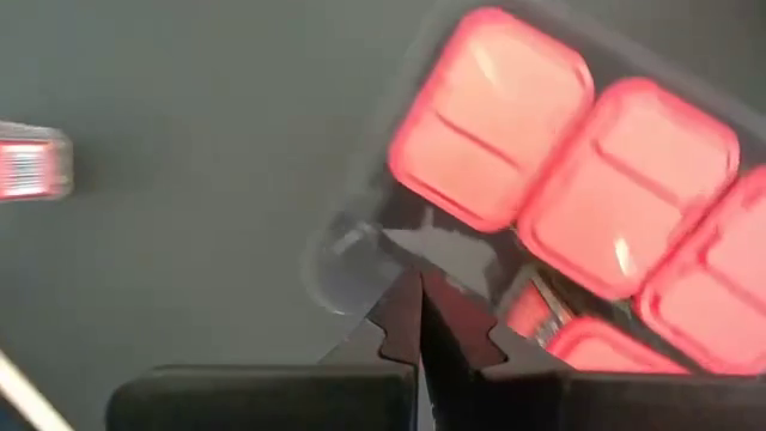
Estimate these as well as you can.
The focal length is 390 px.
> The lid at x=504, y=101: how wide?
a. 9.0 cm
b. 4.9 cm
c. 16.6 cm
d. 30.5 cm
b.
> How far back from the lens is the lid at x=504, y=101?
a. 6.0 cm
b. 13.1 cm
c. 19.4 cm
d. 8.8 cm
b.
